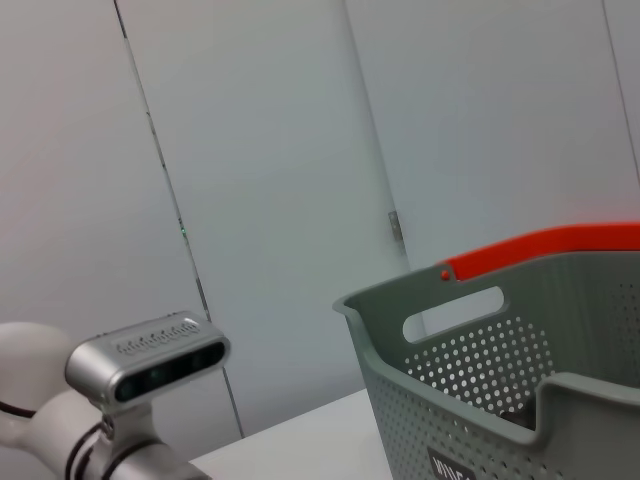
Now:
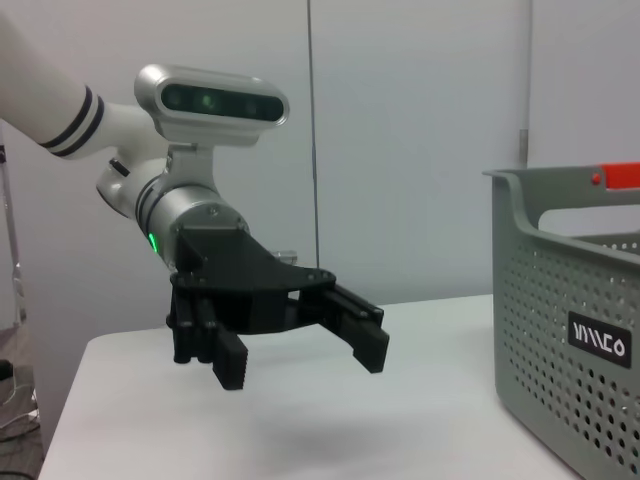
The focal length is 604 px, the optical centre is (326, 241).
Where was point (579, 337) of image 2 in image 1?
[440, 471]
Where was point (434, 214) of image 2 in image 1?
[331, 309]
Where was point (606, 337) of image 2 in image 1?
[458, 474]
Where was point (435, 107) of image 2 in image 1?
[304, 210]
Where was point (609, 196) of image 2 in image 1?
[461, 288]
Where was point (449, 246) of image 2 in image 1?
hidden
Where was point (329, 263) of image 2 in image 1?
[240, 384]
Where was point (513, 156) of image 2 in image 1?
[388, 237]
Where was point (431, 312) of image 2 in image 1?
[346, 414]
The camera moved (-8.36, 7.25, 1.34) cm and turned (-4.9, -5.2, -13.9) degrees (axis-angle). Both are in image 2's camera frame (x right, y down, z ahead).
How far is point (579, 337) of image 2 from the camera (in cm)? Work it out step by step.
Same point in image 1: (440, 471)
Lens distortion: small
Without the rotation = (440, 471) rotated by (4.9, 5.2, 13.9) degrees = (441, 444)
Disparity in x = 441 - 579 = -138 px
Pixels from centre = 441 - 326 = 115 px
Depth = (focal length · move right - pixels from centre · move ahead) / disparity = (604 · (-8.36) - 115 · 1.34) / (-138) = (-5049.44 - 154.1) / (-138) = -5203.54 / (-138) = 37.7 cm
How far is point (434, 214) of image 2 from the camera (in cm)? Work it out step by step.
Same point in image 1: (331, 309)
Lens distortion: small
Without the rotation = (331, 309) rotated by (4.9, 5.2, 13.9) degrees = (375, 264)
Disparity in x = 375 - 434 = -59 px
Pixels from centre = 375 - 326 = 49 px
Depth = (focal length · move right - pixels from centre · move ahead) / disparity = (604 · (-8.36) - 49 · 1.34) / (-59) = (-5049.44 - 65.66) / (-59) = -5115.1 / (-59) = 86.7 cm
